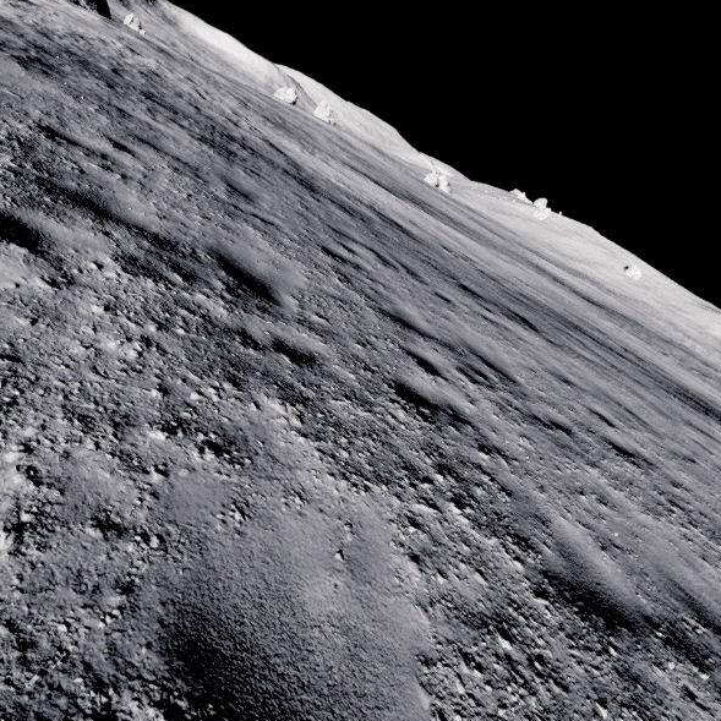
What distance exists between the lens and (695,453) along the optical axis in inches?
315

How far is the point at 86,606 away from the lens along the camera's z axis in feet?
4.66

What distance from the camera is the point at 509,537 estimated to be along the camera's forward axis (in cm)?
293

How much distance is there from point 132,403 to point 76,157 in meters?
4.51

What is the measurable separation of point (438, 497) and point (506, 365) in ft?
14.6

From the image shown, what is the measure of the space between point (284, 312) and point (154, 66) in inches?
899

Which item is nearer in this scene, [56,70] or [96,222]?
[96,222]

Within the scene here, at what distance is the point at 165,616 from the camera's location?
59.2 inches

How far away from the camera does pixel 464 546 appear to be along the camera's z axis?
2.61 metres

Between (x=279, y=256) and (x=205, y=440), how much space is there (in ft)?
12.9

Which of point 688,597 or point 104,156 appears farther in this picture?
point 104,156

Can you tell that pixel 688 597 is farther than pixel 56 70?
No

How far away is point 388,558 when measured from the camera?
2.23 meters

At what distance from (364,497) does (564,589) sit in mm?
1641

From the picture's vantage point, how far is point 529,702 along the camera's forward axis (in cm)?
192

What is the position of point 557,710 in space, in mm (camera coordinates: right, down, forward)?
(1010, 1789, 1949)

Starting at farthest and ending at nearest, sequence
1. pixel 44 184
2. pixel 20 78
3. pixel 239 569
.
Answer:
pixel 20 78 > pixel 44 184 > pixel 239 569

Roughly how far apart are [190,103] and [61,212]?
14.7 m

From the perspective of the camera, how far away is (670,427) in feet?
29.0

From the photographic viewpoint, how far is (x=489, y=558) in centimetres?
263

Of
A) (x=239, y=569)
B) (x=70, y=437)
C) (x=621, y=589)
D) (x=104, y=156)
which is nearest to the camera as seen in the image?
(x=239, y=569)

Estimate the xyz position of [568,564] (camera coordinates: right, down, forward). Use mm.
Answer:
(1639, 1606, 3011)

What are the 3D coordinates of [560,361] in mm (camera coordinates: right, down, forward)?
(4697, 28, 9067)
